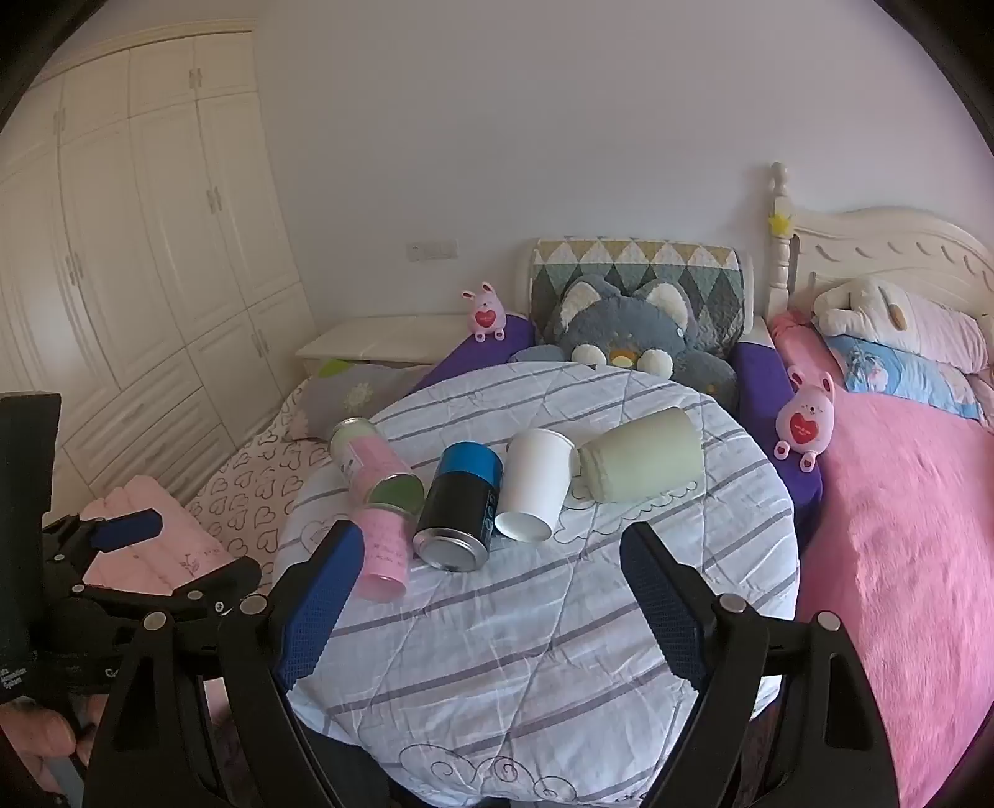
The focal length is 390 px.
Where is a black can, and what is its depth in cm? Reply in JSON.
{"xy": [460, 504], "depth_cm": 31.4}
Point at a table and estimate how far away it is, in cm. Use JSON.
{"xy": [560, 672], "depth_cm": 23.0}
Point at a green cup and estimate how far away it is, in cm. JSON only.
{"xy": [643, 456], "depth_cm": 32.6}
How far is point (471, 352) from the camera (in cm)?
101.9
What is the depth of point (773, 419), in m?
0.591
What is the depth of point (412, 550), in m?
0.314
